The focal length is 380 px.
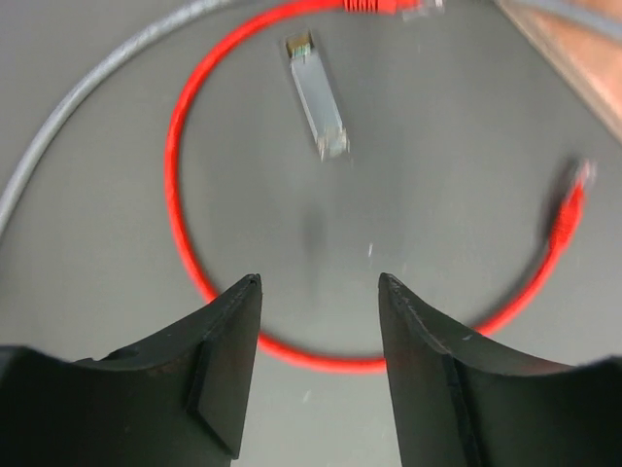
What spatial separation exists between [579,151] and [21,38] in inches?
10.54

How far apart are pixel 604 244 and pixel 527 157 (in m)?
0.07

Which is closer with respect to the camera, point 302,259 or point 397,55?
point 397,55

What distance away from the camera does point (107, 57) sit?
0.557ft

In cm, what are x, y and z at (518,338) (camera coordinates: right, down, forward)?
(11.4, 5.8, 21.2)

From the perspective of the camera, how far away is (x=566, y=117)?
0.18 meters

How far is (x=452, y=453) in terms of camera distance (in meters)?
0.07

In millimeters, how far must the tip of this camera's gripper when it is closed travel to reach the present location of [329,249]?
48

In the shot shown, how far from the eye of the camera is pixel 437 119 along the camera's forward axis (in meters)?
0.18

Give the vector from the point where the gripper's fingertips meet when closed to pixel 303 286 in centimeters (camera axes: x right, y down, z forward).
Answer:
(-0.7, 0.8, 5.1)

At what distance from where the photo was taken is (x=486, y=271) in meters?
0.20

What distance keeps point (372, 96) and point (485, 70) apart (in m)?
0.06

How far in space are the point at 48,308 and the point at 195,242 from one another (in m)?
0.09

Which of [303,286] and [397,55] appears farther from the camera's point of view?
[303,286]

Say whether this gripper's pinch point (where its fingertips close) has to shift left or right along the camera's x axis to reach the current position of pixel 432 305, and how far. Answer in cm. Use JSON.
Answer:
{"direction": "right", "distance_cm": 6.2}

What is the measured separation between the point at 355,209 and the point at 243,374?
102 mm

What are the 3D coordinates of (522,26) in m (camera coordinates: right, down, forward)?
(0.094, -0.095, 0.171)

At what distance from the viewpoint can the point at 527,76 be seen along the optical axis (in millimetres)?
178

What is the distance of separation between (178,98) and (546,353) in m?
0.24

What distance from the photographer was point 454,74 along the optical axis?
0.18 metres

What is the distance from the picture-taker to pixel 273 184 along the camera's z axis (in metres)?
0.19

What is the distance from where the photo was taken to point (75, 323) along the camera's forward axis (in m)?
0.20

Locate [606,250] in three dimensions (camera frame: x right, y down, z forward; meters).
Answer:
(0.156, 0.009, 0.201)

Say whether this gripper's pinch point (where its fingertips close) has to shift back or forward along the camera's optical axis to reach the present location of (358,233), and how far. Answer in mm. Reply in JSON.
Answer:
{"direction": "forward", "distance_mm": 45}
